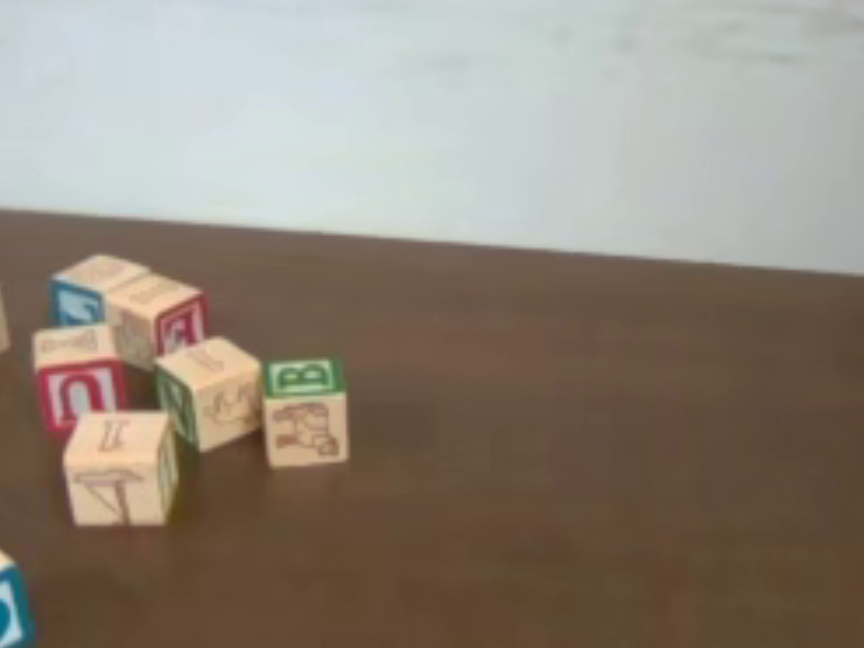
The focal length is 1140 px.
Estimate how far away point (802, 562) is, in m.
0.402
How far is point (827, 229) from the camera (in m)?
0.616
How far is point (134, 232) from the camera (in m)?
0.620
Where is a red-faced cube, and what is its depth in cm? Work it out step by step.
Location: (75, 355)
Edges: (35, 384), (125, 371)
Span in pixels = √((125 - 35)² + (384 - 371)²) = 91 px
Real span ≈ 3.3 cm
Depth = focal length · real span / span in pixels = 1140 · 3.3 / 91 = 41.3 cm
